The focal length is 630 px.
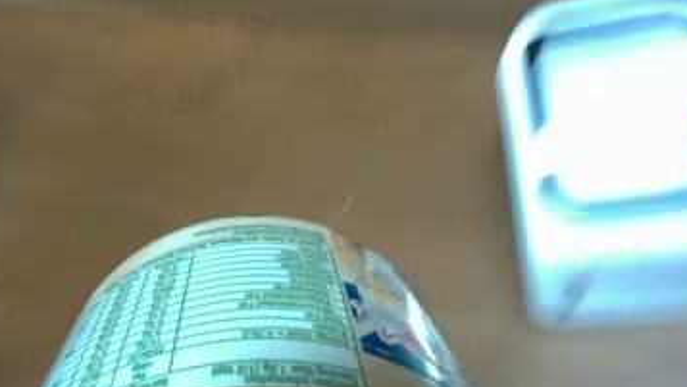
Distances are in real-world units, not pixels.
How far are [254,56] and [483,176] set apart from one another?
202mm

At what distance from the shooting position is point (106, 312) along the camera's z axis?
0.088 metres

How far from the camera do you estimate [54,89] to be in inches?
20.66

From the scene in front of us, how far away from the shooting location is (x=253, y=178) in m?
0.411

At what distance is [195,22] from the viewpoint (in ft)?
1.673

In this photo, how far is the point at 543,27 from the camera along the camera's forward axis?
285mm

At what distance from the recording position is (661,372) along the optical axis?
0.953 ft

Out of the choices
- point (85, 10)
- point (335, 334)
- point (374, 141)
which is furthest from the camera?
point (85, 10)

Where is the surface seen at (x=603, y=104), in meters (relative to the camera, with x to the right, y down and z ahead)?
(0.106, -0.036, 0.272)

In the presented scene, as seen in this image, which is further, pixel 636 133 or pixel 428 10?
pixel 428 10

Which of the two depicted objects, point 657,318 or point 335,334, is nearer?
point 335,334

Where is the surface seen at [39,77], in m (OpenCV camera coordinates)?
(-0.275, -0.105, 0.540)

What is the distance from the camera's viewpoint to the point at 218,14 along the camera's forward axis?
0.497 m

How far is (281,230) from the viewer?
3.98 inches

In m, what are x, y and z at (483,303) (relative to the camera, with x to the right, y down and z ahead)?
(0.071, 0.057, 0.328)

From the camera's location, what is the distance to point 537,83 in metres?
0.281

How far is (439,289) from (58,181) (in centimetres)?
30.7

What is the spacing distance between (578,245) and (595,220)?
1.2 centimetres

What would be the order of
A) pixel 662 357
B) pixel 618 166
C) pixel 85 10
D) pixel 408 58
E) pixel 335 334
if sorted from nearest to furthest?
pixel 335 334
pixel 618 166
pixel 662 357
pixel 408 58
pixel 85 10

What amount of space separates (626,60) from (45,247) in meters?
0.382

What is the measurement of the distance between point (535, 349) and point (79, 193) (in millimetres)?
331

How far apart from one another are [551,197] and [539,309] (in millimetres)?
64

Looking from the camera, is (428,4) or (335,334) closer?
(335,334)
